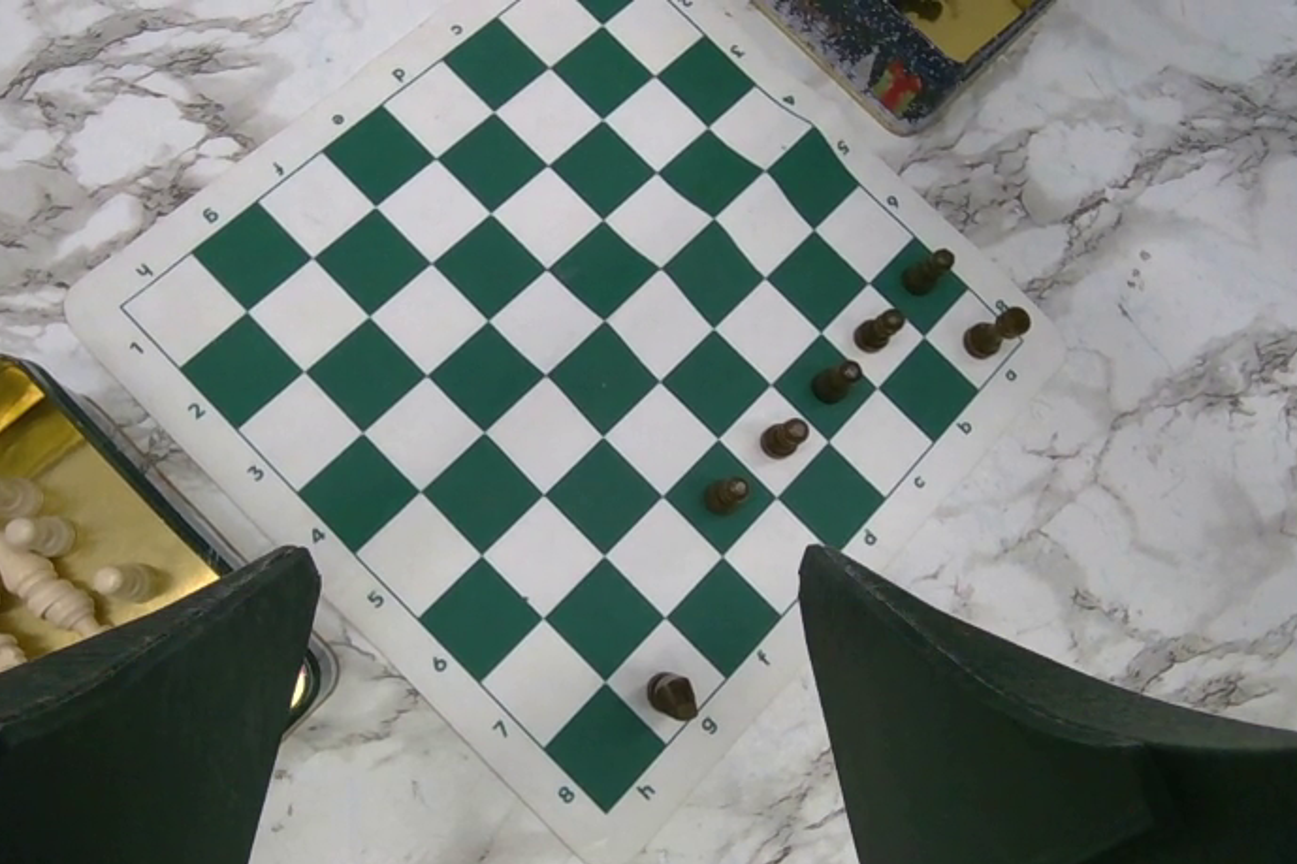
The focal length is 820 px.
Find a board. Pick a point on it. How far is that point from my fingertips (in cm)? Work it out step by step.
Where the fingertips would meet: pixel (554, 564), depth ≈ 14.9 cm
Board: pixel (467, 330), depth ≈ 36.3 cm
Ahead = object depth - fingertip depth = 36.3 - 14.9 = 21.4 cm
Right of the fingertips ≈ -4.9 cm
Down from the fingertips ≈ -7.7 cm
Distance = √(ahead² + right² + down²) = √(21.4² + (-4.9)² + (-7.7)²) = 23.3 cm
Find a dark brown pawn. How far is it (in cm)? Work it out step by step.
Location: (989, 334)
Opposite edges: (967, 348), (1028, 318)
Apparent size = √((1028 - 967)² + (348 - 318)²) = 68 px
Actual size ≈ 3.1 cm
Depth = focal length × actual size / apparent size = 820 × 3.1 / 68 = 37.4 cm
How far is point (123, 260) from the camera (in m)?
0.351
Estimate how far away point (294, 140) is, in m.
0.372
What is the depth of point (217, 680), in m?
0.109
